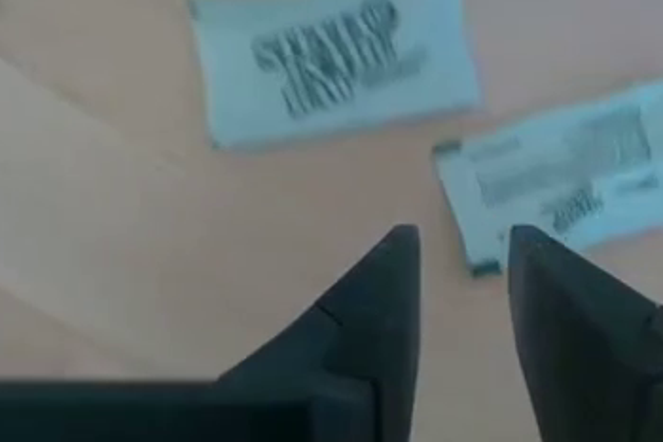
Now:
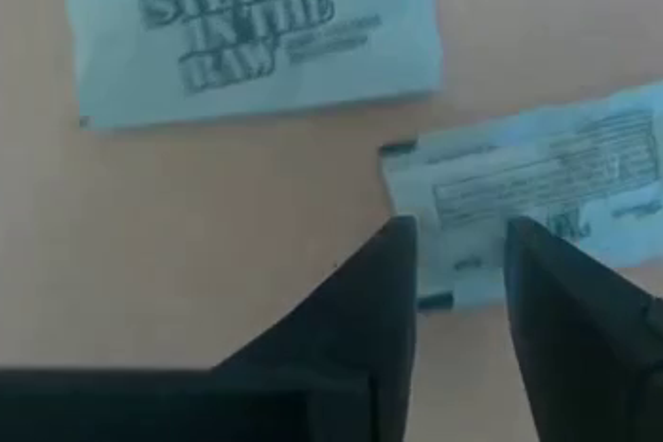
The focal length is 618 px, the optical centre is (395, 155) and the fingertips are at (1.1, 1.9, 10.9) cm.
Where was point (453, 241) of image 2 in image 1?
[495, 216]
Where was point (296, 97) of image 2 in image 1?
[369, 115]
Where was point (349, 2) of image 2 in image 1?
[405, 43]
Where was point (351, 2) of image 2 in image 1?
[406, 43]
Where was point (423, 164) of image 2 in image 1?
[466, 158]
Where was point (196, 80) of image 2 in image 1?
[294, 107]
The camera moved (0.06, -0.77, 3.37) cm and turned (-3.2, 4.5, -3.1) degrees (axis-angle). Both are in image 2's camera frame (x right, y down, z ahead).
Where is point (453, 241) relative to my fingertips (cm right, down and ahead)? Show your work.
In image 1: (495, 216)
Lens distortion: small
Without the rotation = (495, 216) rotated by (3.2, -4.5, 3.1) degrees = (443, 185)
Shift in y = 185 − 241 = -56 px
Pixels from centre = 185 − 155 = 30 px
Depth = (focal length × move down − pixels from centre × move ahead) / shift = (618 × (-0.77) − 30 × 3.37) / (-56) = (-475.86 − 101.1) / (-56) = -576.96 / (-56) = 10.3 cm
Right of the camera = (x − centre x) × depth / focal length = (453 − 395) × 10.3 / 618 = 1.0 cm
Down from the camera = (y − centre y) × depth / focal length = (241 − 155) × 10.3 / 618 = 1.4 cm
Offset = (right, down, depth) − fingertips = (1.0, 1.4, 10.3) − (1.1, 1.9, 10.9) = (-0.1, -0.5, -0.6) cm
Would the fingertips close on that exact spot? yes
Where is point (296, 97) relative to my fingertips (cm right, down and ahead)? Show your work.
In image 1: (369, 115)
Lens distortion: small
Without the rotation = (369, 115) rotated by (3.2, -4.5, 3.1) degrees = (323, 77)
Shift in x = 323 − 296 = 27 px
Pixels from centre = 323 − 395 = -72 px
Depth = (focal length × move right − pixels from centre × move ahead) / shift = (618 × 0.06 − (-72) × 3.37) / 27 = (37.08 − (-242.64)) / 27 = 279.72 / 27 = 10.4 cm
Right of the camera = (x − centre x) × depth / focal length = (296 − 395) × 10.4 / 618 = -1.7 cm
Down from the camera = (y − centre y) × depth / focal length = (97 − 155) × 10.4 / 618 = -1.0 cm
Offset = (right, down, depth) − fingertips = (-1.7, -1.0, 10.4) − (1.1, 1.9, 10.9) = (-2.8, -2.9, -0.5) cm
Would the fingertips close on that exact spot? no
